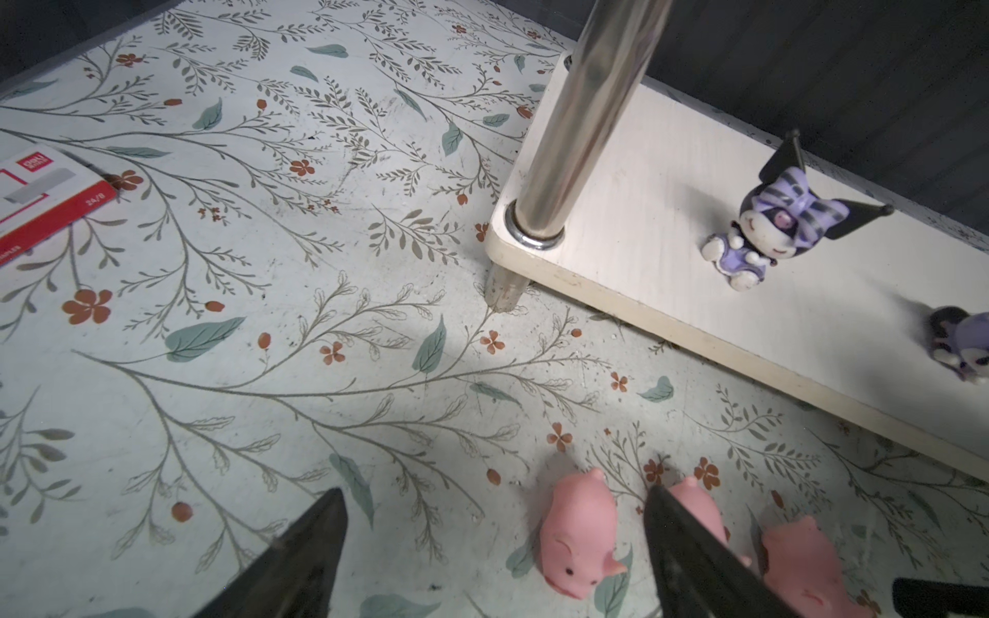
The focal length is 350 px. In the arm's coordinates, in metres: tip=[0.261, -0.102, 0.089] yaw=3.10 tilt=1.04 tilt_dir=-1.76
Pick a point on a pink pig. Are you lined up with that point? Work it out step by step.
Pink pig: at (578, 533)
Spot straight below the gripper: (448, 522)
Gap right in the picture ≈ 0.052 m
Gap up in the picture ≈ -0.005 m
Picture right, in the arm's axes = (cos(yaw), sin(yaw)) = (cos(3.10), sin(3.10)) = (-0.999, 0.042)
Picture up, in the arm's axes = (-sin(yaw), cos(yaw)) = (-0.042, -0.999)
Move = gap right · picture right + gap up · picture up = 0.052 · (-0.999, 0.042) + (-0.005) · (-0.042, -0.999) = (-0.052, 0.007) m
New position = tip + move = (0.261, -0.102) + (-0.052, 0.007) = (0.209, -0.095) m
Distance to move = √((-0.052)² + 0.007²) = 0.052 m
Lined up (within 0.02 m)? 0.052 ≥ 0.02, so no
